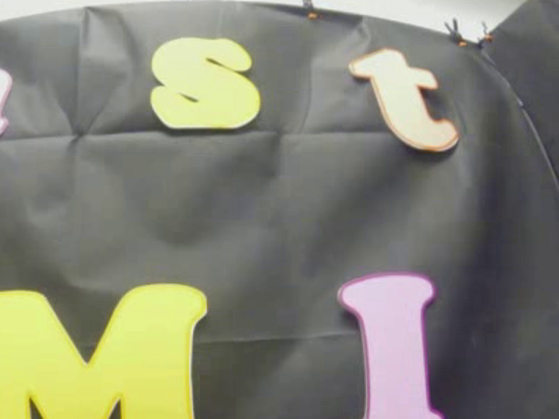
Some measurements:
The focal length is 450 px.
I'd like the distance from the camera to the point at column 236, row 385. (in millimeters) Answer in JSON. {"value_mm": 617}
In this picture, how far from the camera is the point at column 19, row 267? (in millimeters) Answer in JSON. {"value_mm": 601}
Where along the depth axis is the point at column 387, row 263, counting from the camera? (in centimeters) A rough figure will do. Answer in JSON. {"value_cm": 78}
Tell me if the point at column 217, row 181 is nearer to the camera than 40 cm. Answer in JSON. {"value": false}
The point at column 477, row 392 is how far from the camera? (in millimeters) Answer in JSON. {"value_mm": 731}
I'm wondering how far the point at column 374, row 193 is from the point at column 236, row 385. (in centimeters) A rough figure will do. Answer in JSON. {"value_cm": 46}
